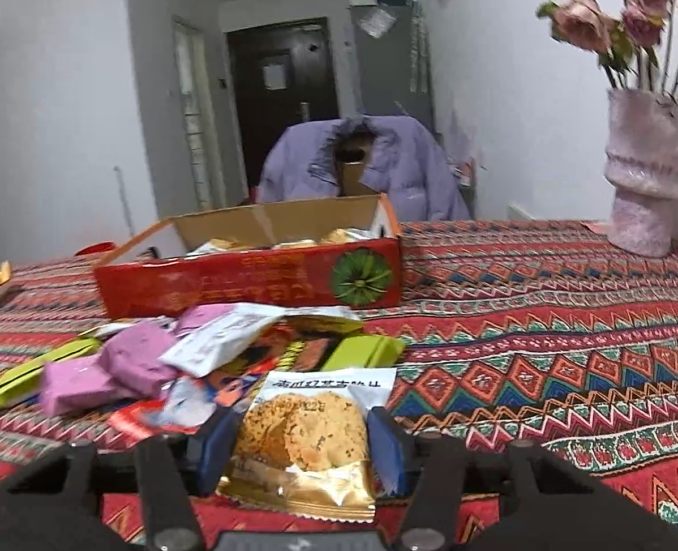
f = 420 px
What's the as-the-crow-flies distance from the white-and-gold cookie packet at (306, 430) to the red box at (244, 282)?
approx 28.5 cm
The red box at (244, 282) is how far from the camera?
Its depth is about 39.7 cm.
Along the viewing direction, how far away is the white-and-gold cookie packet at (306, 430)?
12.6 cm.
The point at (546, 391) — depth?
26.5 cm.
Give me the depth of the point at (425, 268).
Approximately 49.9 cm.
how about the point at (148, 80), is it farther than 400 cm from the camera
No
